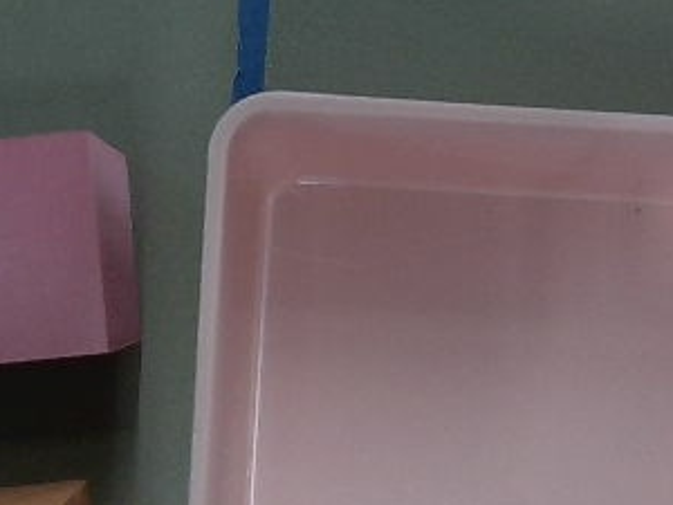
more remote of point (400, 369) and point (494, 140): Point (400, 369).
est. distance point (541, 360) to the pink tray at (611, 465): 4.2 centimetres.
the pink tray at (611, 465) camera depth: 34.1 centimetres.
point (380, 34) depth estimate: 34.1 centimetres.
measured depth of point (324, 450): 33.7 centimetres.
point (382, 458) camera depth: 33.7 centimetres.
